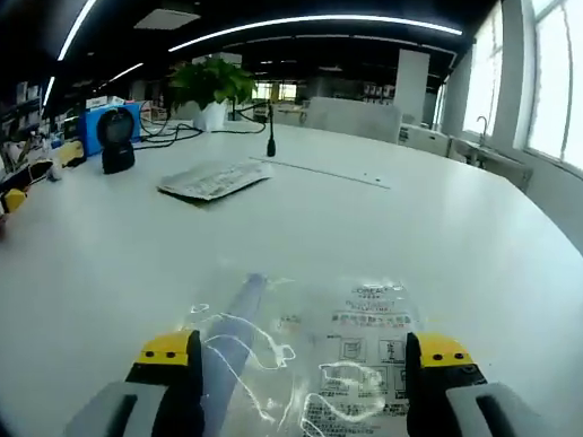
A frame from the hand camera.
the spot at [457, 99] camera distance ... 325.4 cm
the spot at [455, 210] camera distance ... 31.5 cm
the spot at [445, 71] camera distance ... 386.2 cm
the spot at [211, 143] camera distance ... 63.1 cm
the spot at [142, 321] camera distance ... 12.6 cm
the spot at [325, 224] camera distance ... 25.7 cm
